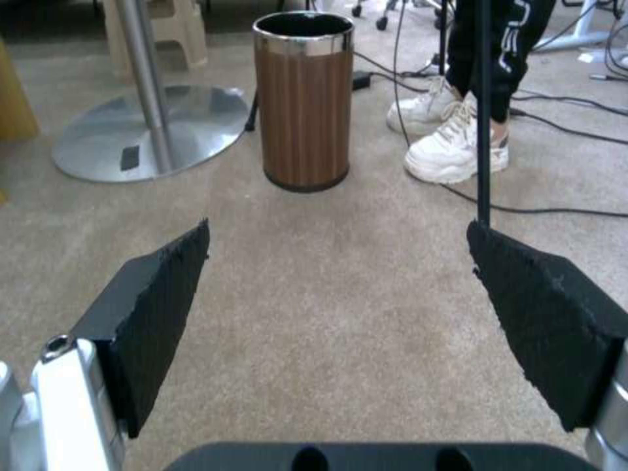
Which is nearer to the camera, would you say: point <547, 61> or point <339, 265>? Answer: Point <339, 265>.
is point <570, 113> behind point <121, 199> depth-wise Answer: Yes.
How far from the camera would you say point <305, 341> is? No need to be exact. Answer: About 495mm.
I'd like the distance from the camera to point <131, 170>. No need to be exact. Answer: About 823mm.
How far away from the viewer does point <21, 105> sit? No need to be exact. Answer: About 942mm.
